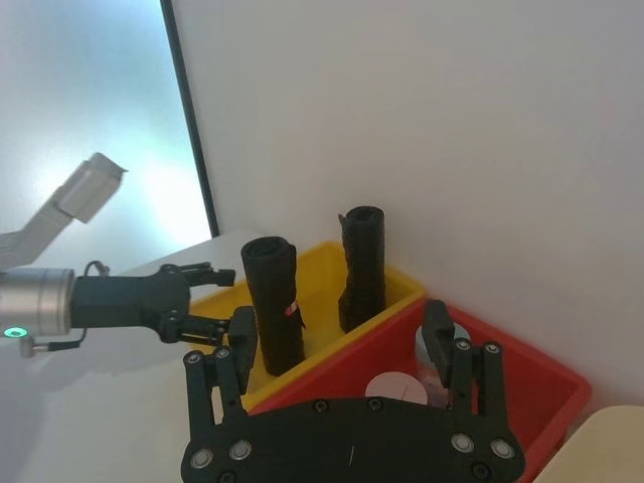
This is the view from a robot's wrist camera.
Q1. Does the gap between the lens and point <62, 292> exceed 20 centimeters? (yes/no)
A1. yes

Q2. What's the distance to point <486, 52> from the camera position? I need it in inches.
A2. approximately 12.5 inches

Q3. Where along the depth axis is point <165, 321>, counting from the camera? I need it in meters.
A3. approximately 0.333 meters

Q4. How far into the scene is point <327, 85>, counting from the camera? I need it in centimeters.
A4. approximately 47.9 centimeters

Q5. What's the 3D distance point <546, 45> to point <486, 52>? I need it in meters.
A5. approximately 0.047 meters

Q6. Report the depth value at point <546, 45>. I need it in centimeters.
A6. approximately 28.1 centimeters

